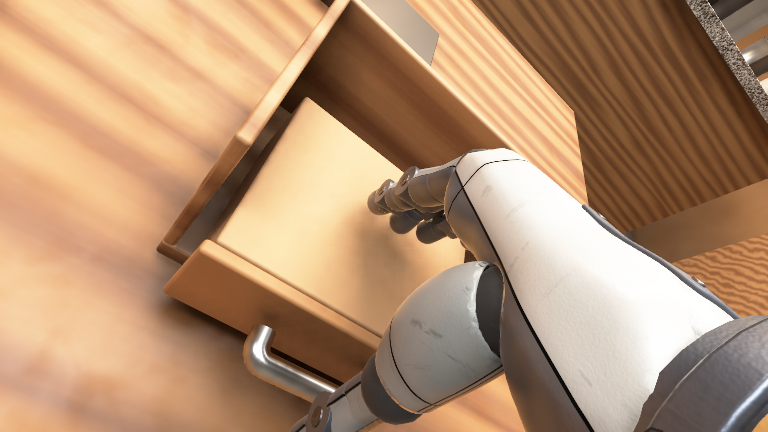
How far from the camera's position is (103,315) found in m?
0.20

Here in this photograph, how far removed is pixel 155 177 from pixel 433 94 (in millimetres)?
185

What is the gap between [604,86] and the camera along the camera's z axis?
72.97 inches

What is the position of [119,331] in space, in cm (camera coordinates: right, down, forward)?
(-13.2, 5.7, 20.4)

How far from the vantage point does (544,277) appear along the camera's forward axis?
83 millimetres

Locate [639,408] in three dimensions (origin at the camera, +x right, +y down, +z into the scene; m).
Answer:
(0.039, 0.029, 0.063)

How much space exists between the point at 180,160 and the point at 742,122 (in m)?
2.38

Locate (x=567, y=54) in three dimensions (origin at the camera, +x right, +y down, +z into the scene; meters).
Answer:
(0.798, -0.702, 1.786)

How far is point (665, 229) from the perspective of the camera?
9.795ft

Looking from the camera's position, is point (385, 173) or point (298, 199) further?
point (385, 173)

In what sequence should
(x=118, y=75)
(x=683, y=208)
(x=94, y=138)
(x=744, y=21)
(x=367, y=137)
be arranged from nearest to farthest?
(x=94, y=138) < (x=118, y=75) < (x=367, y=137) < (x=683, y=208) < (x=744, y=21)

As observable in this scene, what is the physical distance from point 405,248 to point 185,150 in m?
0.16

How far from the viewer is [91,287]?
0.671ft

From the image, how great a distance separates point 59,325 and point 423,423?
0.754ft

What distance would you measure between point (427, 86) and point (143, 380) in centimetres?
23.7

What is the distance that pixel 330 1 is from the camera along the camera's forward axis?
441 mm

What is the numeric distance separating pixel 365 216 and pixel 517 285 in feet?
0.50

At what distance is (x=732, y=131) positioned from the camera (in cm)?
188.0

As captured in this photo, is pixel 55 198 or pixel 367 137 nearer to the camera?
pixel 55 198

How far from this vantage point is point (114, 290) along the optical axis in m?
0.21

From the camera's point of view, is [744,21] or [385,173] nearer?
[385,173]

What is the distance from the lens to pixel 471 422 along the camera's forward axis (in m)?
0.33

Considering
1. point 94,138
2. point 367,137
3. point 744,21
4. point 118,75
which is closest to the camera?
point 94,138
